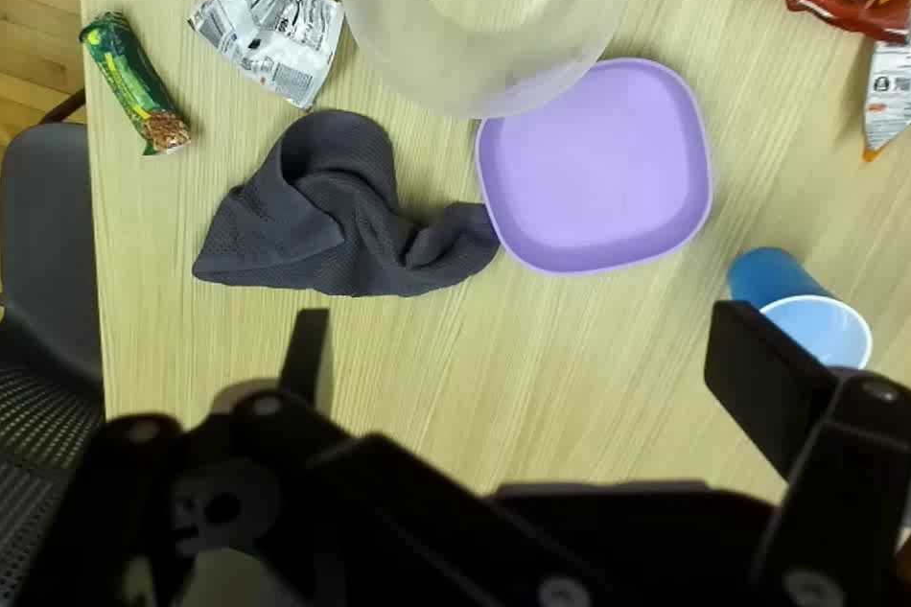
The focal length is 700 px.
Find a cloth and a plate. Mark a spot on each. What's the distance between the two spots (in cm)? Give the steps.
Cloth: pixel (344, 213), depth ≈ 65.1 cm
Plate: pixel (595, 165), depth ≈ 61.7 cm
Offset in the image plane ≈ 22.5 cm
Depth offset = 65.1 - 61.7 = 3.4 cm
Total distance = √(offset in the image plane² + depth offset²) = √(22.5² + 3.4²) = 22.8 cm
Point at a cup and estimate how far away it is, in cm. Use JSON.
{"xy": [815, 323], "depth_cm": 53.3}
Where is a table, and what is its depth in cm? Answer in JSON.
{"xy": [440, 378], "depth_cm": 76.2}
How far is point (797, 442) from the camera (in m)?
0.13
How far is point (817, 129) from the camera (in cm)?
56.7
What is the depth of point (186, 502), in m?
0.11
